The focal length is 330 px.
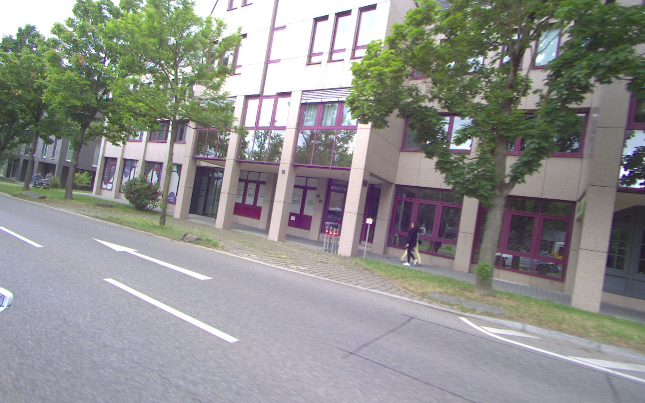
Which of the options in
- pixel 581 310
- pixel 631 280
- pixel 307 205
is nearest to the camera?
pixel 581 310

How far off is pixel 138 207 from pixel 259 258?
13882 millimetres

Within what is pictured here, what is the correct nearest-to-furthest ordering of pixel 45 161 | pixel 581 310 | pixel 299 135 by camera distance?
pixel 581 310 → pixel 299 135 → pixel 45 161

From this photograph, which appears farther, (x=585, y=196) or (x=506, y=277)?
(x=506, y=277)

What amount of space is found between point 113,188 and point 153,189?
556 inches

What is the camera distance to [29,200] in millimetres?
17248

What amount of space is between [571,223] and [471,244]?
11.3 ft

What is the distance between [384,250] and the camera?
15.6 metres

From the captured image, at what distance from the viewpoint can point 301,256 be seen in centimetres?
1108

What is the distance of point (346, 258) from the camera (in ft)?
39.0

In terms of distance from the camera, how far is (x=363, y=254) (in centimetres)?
1390

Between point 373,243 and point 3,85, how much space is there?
23683 millimetres

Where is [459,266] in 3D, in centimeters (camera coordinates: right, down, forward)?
(558, 223, 1364)

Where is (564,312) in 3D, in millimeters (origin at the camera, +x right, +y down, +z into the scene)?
(5172, 2117, 7136)

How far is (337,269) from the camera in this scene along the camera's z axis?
369 inches

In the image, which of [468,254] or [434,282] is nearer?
[434,282]

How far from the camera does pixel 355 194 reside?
511 inches

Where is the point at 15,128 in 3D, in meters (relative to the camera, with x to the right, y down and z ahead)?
(-24.23, -6.19, 26.07)

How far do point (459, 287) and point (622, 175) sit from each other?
17.3 feet

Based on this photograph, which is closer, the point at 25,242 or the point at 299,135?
the point at 25,242

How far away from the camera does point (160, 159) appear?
26.8m

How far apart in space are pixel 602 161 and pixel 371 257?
311 inches

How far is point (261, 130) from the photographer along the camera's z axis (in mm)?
16285
